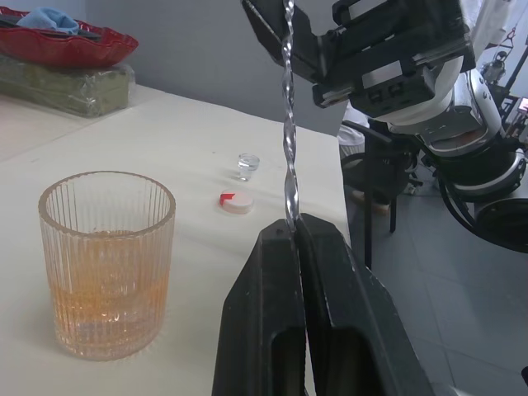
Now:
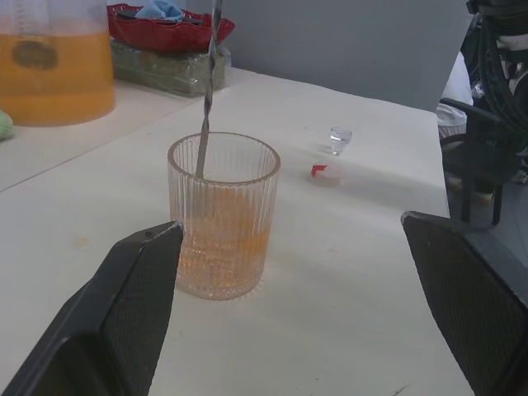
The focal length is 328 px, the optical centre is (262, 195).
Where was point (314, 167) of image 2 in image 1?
[222, 195]
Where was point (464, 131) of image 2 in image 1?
[363, 150]
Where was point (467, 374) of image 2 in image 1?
on the gripper
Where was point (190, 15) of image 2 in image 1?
[89, 27]
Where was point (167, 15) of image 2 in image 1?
[59, 25]
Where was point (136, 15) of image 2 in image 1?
[19, 22]
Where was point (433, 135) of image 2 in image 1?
[334, 160]
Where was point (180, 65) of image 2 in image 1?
[75, 82]
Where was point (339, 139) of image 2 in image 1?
[247, 165]
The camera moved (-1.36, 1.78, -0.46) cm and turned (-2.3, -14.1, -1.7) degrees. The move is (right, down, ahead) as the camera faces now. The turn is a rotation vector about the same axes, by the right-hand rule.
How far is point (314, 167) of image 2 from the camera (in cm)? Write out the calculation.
In image 1: (222, 195)
Lens distortion: small
With the camera's turn undone = (222, 195) rotated by (2.3, 14.1, 1.7) degrees = (303, 182)
Parallax in y = 182 - 167 = 15 px
Pixels from centre = 182 - 195 = -13 px
Depth = (focal length * move down - pixels from centre * move ahead) / parallax = (328 * 1.78 - (-13) * (-0.46)) / 15 = (583.84 - 5.98) / 15 = 577.86 / 15 = 38.5 cm
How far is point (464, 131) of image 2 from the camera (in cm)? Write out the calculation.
In image 1: (363, 150)
Lens distortion: small
With the camera's turn undone = (363, 150) rotated by (2.3, 14.1, 1.7) degrees = (464, 135)
Parallax in y = 135 - 131 = 4 px, too small to triangulate
Depth: about 116.5 cm
